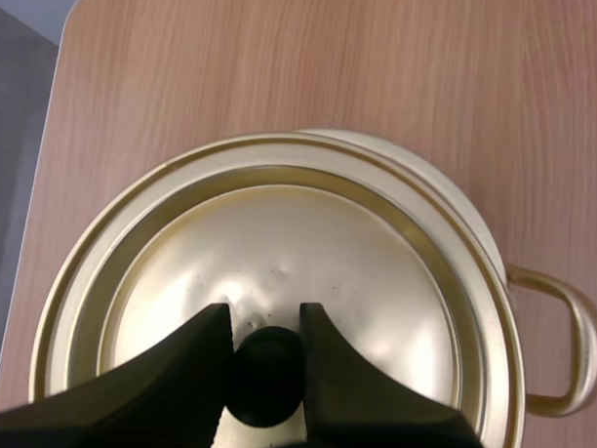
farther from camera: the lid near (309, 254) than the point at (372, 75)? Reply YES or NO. NO.
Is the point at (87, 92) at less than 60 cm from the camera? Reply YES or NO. YES.
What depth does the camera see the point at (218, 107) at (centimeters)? 26.1
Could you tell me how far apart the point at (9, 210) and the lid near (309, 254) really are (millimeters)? 1311
